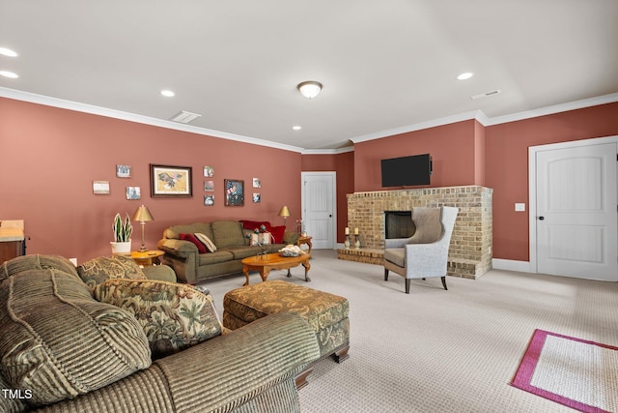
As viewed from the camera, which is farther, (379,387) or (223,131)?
(223,131)

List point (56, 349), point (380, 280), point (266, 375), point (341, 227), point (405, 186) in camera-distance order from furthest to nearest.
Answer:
1. point (341, 227)
2. point (405, 186)
3. point (380, 280)
4. point (266, 375)
5. point (56, 349)

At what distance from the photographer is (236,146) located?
19.6 ft

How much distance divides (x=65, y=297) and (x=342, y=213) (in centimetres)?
674

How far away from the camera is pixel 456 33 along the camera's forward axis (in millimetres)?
2486

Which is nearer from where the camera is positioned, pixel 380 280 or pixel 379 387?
pixel 379 387

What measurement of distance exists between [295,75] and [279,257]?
2.38 meters

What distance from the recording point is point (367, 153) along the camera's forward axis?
610 centimetres

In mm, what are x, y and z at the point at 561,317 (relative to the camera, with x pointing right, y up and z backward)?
(2517, -1107, -2850)

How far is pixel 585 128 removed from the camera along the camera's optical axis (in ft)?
13.9

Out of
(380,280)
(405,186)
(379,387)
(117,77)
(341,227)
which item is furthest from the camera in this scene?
(341,227)

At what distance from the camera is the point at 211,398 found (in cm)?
86

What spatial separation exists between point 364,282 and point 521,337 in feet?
6.57

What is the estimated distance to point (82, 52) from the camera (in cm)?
271

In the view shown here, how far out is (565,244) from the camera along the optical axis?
441cm

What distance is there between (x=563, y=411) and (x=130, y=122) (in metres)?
5.75

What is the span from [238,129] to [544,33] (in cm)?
451

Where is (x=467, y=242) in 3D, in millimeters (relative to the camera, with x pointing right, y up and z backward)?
(2605, -586, -4688)

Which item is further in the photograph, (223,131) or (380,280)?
(223,131)

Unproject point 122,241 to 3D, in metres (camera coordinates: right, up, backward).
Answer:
(-2.62, -0.49, -4.01)

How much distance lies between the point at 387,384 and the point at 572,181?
4.57m

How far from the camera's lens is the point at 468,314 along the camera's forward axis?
2.96m

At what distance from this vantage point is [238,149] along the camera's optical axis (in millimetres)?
6012
